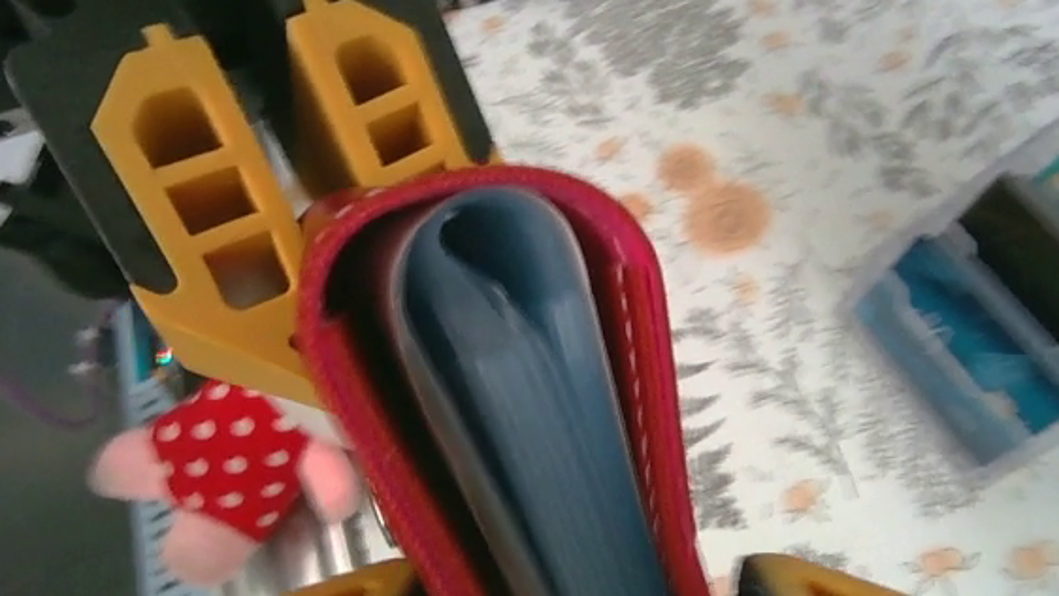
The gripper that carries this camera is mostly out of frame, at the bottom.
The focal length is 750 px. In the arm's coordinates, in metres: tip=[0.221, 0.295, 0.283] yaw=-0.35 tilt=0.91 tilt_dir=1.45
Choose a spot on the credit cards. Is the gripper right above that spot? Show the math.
Credit cards: at (967, 346)
Going straight down, the gripper lands at: (587, 593)
Offset right in the picture ~ 0.103 m
Offset up in the picture ~ 0.112 m
Picture right, in the arm's axes = (cos(yaw), sin(yaw)) = (cos(-0.35), sin(-0.35)) = (0.939, -0.343)
Picture up, in the arm's axes = (-sin(yaw), cos(yaw)) = (0.343, 0.939)
Move = offset right * picture right + offset up * picture up = 0.103 * (0.939, -0.343) + 0.112 * (0.343, 0.939) = (0.135, 0.070) m
Target = tip + move = (0.221, 0.295) + (0.135, 0.070) = (0.356, 0.365) m
Length of the move = sqrt(0.135**2 + 0.070**2) = 0.152 m
Lined up (within 0.02 m)? 0.152 >= 0.02, so no
